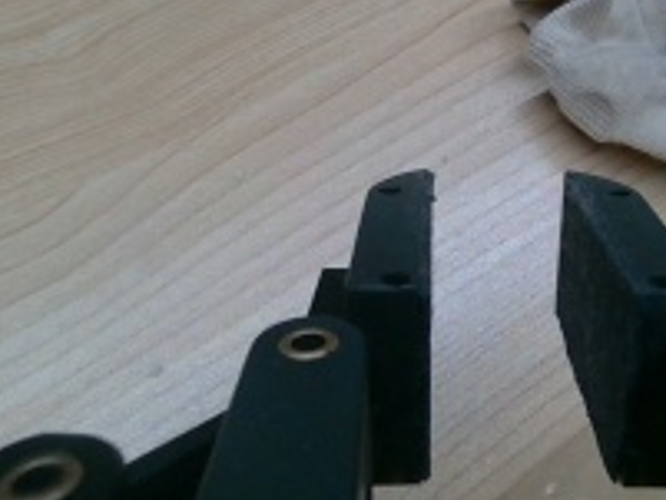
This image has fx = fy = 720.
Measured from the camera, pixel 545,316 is 0.16 meters away.
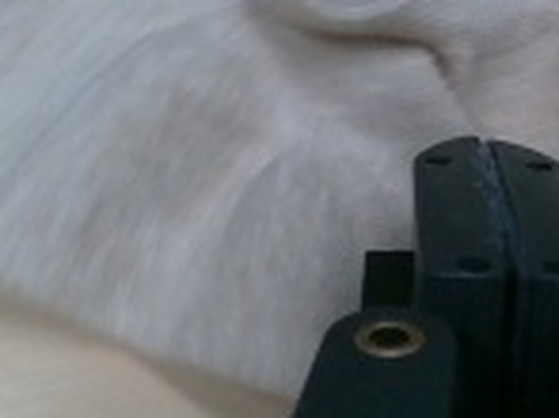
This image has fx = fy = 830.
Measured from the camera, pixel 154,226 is 0.10 meters away.
